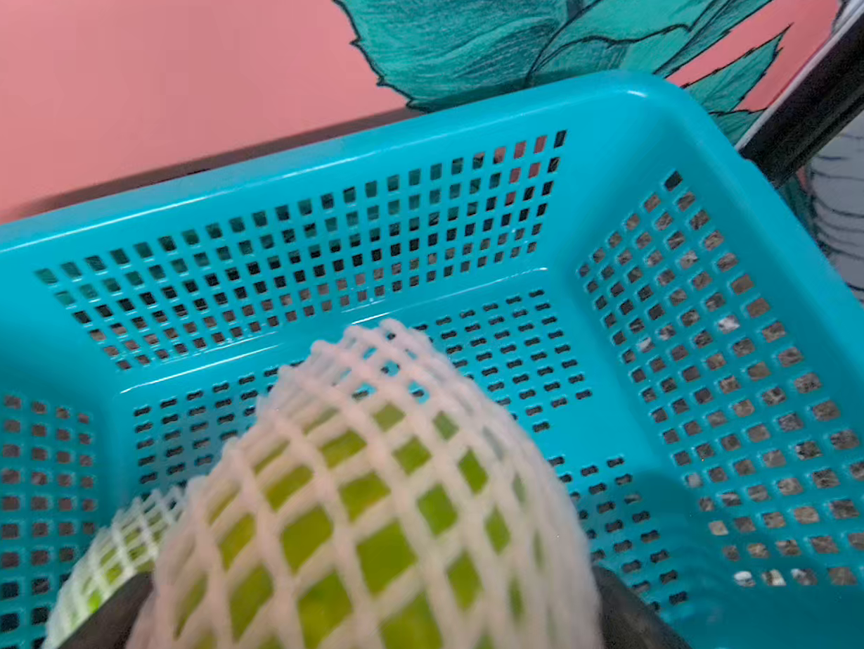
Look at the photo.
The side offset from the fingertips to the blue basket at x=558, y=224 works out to 10.8 centimetres right.
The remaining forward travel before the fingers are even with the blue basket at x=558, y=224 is 20.0 centimetres.
